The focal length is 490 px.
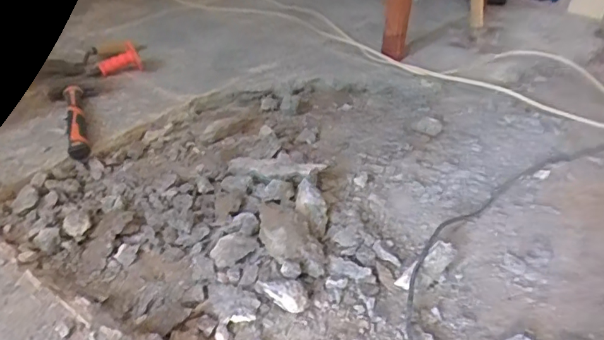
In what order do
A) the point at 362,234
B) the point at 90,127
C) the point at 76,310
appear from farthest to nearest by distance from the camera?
the point at 90,127 → the point at 362,234 → the point at 76,310

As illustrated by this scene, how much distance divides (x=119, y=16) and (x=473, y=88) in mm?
977

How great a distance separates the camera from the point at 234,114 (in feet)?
3.942

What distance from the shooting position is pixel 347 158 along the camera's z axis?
1055 millimetres

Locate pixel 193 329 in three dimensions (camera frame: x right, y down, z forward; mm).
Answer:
(-146, 213, 661)

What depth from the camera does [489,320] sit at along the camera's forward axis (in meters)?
0.722

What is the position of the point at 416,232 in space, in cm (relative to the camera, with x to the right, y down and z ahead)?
(20.0, 11.0, 86.8)

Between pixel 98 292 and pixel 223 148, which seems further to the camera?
pixel 223 148

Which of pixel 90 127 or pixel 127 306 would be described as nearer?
pixel 127 306

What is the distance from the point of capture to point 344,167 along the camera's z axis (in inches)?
40.23

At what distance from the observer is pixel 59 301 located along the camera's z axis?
25.76 inches

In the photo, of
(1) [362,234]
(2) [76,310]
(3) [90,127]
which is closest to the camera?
(2) [76,310]

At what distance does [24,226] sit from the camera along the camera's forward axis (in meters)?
0.812

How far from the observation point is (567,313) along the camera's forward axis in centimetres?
74.6

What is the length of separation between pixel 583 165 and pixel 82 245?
1036 millimetres

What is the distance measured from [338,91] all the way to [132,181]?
0.559 meters

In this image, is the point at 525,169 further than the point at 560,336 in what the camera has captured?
Yes

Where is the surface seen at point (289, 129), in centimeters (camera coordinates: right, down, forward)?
(-2.9, -9.6, 116.1)

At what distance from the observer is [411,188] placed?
3.216ft

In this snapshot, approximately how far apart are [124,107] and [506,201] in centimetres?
82.8

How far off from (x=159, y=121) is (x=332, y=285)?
1.856 ft

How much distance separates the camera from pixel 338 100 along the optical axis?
1253 millimetres

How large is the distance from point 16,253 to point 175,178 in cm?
28.1
